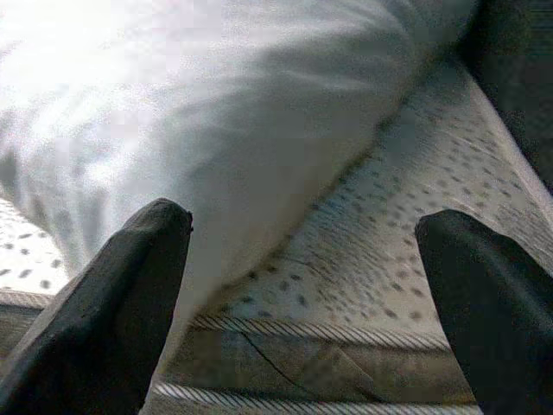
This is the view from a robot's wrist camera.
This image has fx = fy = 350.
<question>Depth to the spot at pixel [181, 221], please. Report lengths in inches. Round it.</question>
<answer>The camera is 4 in from the spot at pixel [181, 221].</answer>
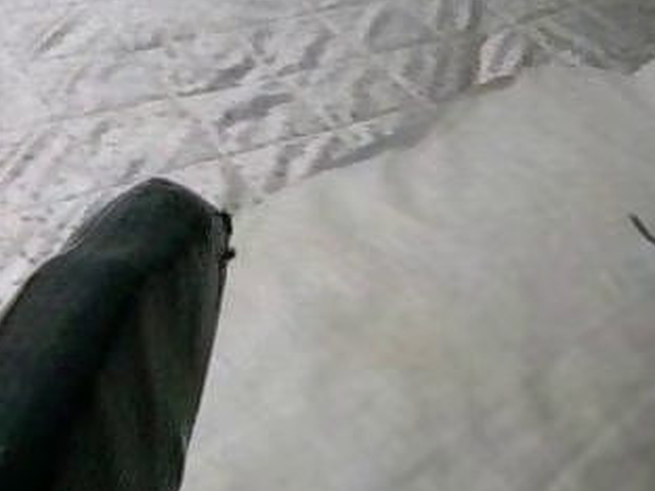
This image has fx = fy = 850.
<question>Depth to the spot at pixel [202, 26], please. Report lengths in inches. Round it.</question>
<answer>The camera is 32 in from the spot at pixel [202, 26].</answer>
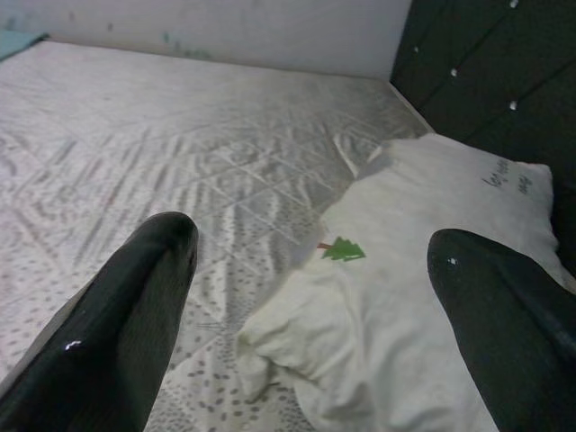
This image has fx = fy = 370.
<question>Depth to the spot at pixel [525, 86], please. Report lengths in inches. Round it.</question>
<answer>The camera is 28 in from the spot at pixel [525, 86].</answer>
